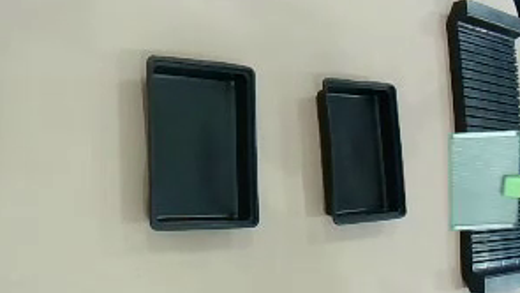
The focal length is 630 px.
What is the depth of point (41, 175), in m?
0.635
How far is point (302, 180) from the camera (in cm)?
80.7
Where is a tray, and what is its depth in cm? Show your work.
Location: (198, 101)
Opposite edges: (149, 144), (254, 140)
Apparent size = sqrt((254 - 149)^2 + (144 - 140)^2) = 105 px
True size: about 12.6 cm
Depth = focal length * true size / apparent size = 630 * 12.6 / 105 = 75.6 cm
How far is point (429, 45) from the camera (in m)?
0.945
